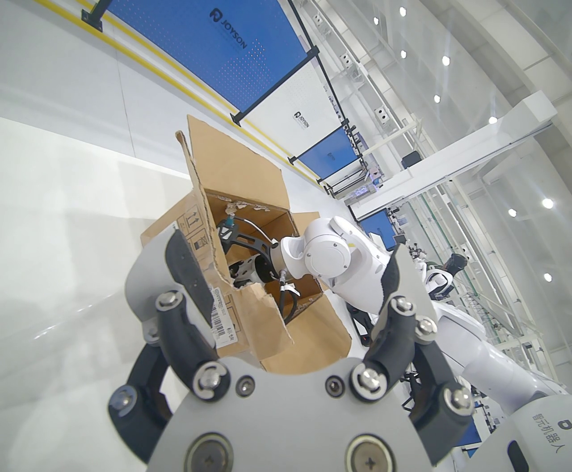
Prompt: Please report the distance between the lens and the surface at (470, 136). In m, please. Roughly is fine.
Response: 5.37

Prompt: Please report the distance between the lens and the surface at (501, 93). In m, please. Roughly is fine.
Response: 5.21

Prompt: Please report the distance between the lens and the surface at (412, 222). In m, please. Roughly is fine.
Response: 7.46

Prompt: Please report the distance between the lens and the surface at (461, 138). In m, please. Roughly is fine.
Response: 6.05

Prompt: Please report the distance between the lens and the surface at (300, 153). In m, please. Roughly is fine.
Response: 3.70

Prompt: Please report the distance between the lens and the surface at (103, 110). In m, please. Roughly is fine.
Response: 1.12

